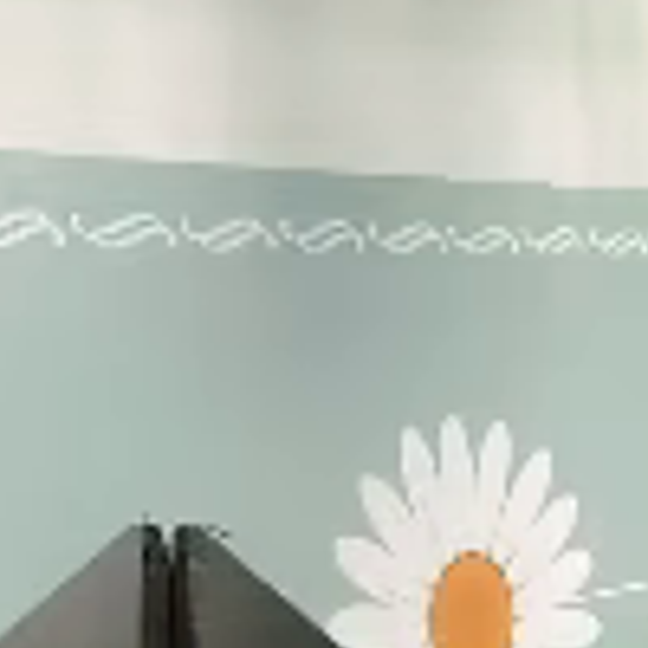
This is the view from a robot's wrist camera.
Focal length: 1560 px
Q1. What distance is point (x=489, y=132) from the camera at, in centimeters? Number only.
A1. 49.1

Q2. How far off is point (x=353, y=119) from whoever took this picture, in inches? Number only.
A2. 17.6

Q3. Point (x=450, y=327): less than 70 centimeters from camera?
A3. yep

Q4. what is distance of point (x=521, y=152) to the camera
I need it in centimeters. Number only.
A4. 50.0

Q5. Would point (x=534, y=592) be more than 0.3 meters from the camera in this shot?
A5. yep

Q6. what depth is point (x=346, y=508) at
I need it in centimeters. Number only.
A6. 43.3

